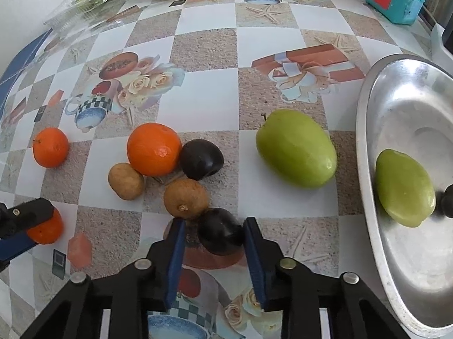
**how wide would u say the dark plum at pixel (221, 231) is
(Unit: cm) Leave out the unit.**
2.9

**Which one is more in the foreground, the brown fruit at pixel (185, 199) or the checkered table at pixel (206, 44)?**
brown fruit

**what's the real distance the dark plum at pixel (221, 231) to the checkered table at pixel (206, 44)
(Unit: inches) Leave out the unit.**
6.7

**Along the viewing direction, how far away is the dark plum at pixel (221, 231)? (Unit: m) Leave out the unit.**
0.108

